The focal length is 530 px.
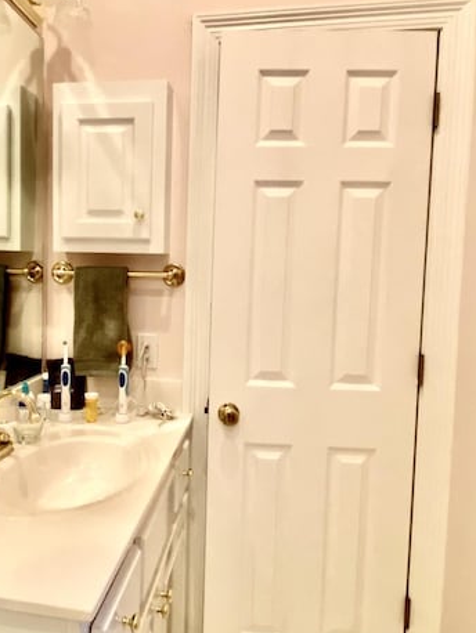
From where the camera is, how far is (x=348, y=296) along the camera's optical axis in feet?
5.35

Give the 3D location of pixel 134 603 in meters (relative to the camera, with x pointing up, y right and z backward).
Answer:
(-0.53, -0.20, -0.97)

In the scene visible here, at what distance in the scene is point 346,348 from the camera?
1.65m

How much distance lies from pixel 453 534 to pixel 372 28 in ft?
4.88

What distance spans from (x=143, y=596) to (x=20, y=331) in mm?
905

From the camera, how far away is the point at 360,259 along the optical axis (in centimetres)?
162

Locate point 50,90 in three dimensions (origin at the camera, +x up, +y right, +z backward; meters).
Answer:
(0.75, -0.62, -1.65)

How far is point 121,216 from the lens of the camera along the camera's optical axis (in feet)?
5.23

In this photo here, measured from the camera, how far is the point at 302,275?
63.6 inches

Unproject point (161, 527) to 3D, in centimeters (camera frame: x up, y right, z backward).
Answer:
(-50, -19, -124)

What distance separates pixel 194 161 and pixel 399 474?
1.14 m

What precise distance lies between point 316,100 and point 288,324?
66 centimetres

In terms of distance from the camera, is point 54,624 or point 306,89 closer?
point 54,624

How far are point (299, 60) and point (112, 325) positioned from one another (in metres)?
0.96

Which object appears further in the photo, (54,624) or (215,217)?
(215,217)

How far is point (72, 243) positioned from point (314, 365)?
835 mm

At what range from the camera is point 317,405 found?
5.43ft

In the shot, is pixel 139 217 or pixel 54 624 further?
pixel 139 217

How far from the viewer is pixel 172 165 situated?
1.66 metres

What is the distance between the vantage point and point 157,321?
5.59 feet

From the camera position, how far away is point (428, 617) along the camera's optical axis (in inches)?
68.0
